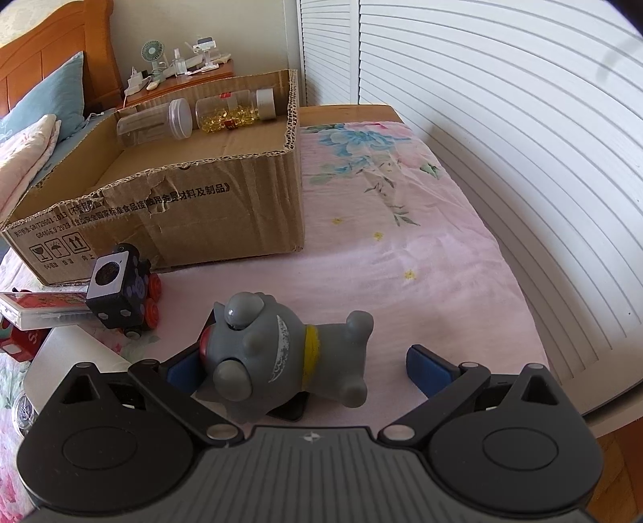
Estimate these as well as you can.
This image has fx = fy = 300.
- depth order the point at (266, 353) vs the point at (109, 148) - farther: the point at (109, 148)
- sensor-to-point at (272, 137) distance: 29.2 centimetres
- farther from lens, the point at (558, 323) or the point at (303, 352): the point at (558, 323)
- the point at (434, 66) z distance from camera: 35.7 centimetres
